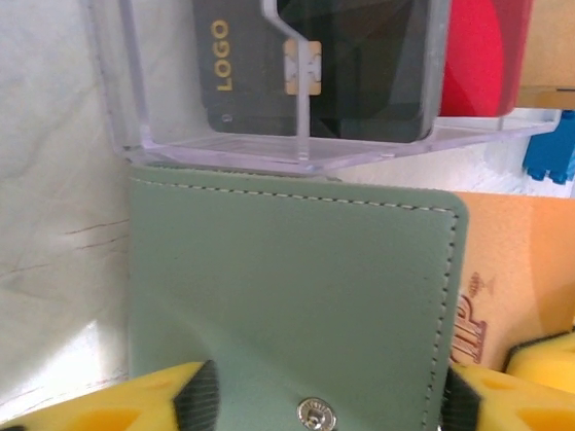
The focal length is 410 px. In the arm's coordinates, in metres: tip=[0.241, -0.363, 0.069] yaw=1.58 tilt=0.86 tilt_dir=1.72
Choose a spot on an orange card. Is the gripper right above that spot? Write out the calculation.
Orange card: at (525, 272)
Spot straight below the gripper: (326, 384)
Offset right in the picture ≈ 0.034 m
Offset up in the picture ≈ 0.025 m
Picture right, in the arm's axes = (cos(yaw), sin(yaw)) = (cos(1.58), sin(1.58)) = (-0.009, 1.000)
Picture up, in the arm's axes = (-sin(yaw), cos(yaw)) = (-1.000, -0.009)
Move = offset right × picture right + offset up × picture up = 0.034 × (-0.009, 1.000) + 0.025 × (-1.000, -0.009) = (-0.025, 0.034) m
Goal = tip + move = (0.241, -0.363) + (-0.025, 0.034) = (0.216, -0.329) m
Length of the move = √((-0.025)² + 0.034²) = 0.042 m
Lined up (within 0.02 m)? 0.042 ≥ 0.02, so no
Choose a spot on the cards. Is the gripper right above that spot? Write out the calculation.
Cards: at (247, 66)
Spot straight below the gripper: (326, 384)
Offset right in the picture ≈ 0.008 m, ignoring height (the point only appears left of the landing spot because of the viewpoint)
Offset up in the picture ≈ 0.069 m
Picture right, in the arm's axes = (cos(yaw), sin(yaw)) = (cos(1.58), sin(1.58)) = (-0.009, 1.000)
Picture up, in the arm's axes = (-sin(yaw), cos(yaw)) = (-1.000, -0.009)
Move = offset right × picture right + offset up × picture up = 0.008 × (-0.009, 1.000) + 0.069 × (-1.000, -0.009) = (-0.069, 0.007) m
Goal = tip + move = (0.241, -0.363) + (-0.069, 0.007) = (0.172, -0.356) m
Length of the move = √((-0.069)² + 0.007²) = 0.069 m
Lined up (within 0.02 m)? 0.069 ≥ 0.02, so no
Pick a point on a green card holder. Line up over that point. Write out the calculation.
Green card holder: at (298, 282)
Spot straight below the gripper: (326, 384)
Offset right in the picture ≈ -0.006 m
Offset up in the picture ≈ 0.027 m
Picture right, in the arm's axes = (cos(yaw), sin(yaw)) = (cos(1.58), sin(1.58)) = (-0.009, 1.000)
Picture up, in the arm's axes = (-sin(yaw), cos(yaw)) = (-1.000, -0.009)
Move = offset right × picture right + offset up × picture up = -0.006 × (-0.009, 1.000) + 0.027 × (-1.000, -0.009) = (-0.027, -0.006) m
Goal = tip + move = (0.241, -0.363) + (-0.027, -0.006) = (0.214, -0.369) m
Length of the move = √((-0.027)² + (-0.006)²) = 0.028 m
Already lined up (within 0.02 m)? 0.028 ≥ 0.02, so no
